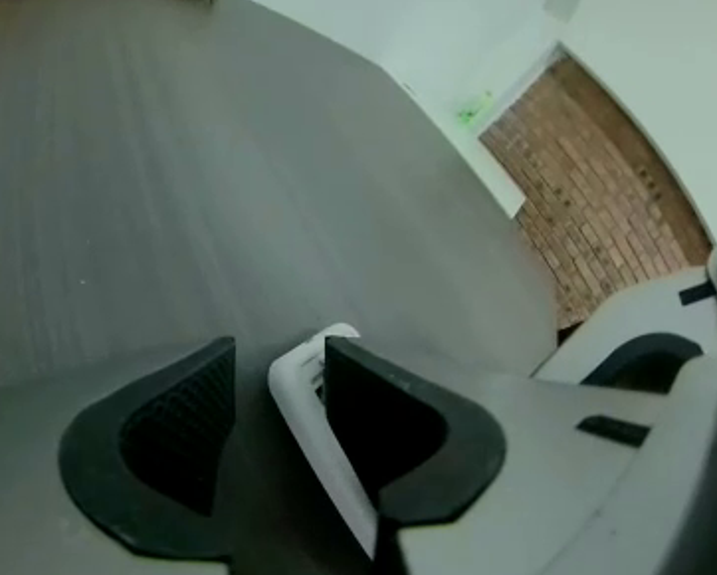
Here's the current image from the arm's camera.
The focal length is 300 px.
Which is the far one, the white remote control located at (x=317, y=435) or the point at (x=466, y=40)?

The point at (x=466, y=40), I'd say.

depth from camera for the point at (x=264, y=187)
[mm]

Roughly 168 millimeters from the viewpoint.

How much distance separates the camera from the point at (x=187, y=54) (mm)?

Close to 166 millimeters.

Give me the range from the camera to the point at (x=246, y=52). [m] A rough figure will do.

It's 0.24 meters away.

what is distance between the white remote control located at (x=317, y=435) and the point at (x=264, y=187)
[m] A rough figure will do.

They're about 0.13 meters apart.

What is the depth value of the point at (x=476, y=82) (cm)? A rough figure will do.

Close to 125 centimeters.

